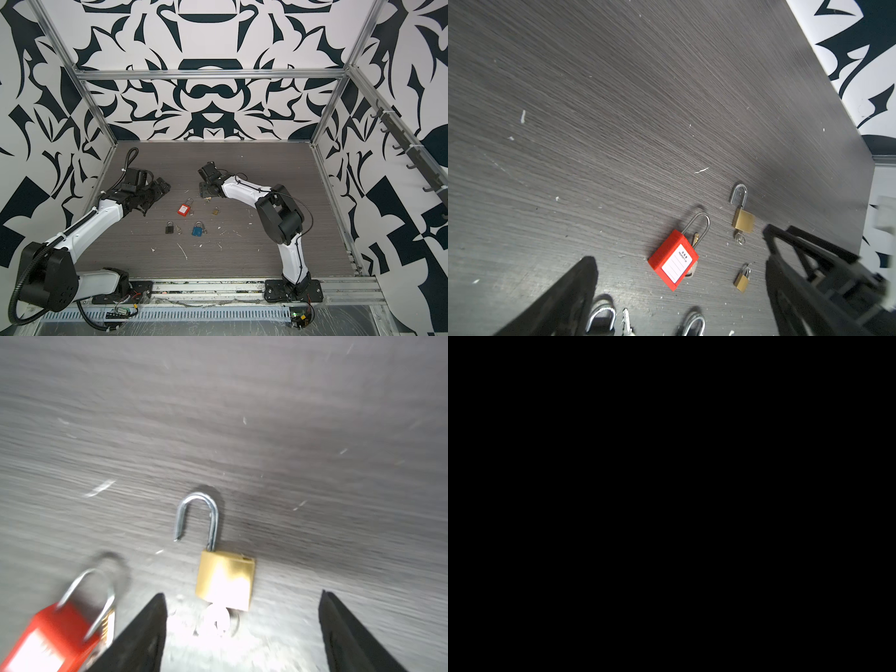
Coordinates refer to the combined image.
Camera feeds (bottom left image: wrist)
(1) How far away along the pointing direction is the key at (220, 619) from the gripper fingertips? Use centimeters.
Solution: 2.5 centimetres
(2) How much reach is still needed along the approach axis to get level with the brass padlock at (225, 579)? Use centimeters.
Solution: 3.2 centimetres
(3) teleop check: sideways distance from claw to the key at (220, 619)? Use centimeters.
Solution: left 1.4 centimetres
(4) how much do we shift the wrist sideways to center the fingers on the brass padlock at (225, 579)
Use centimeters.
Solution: left 1.0 centimetres
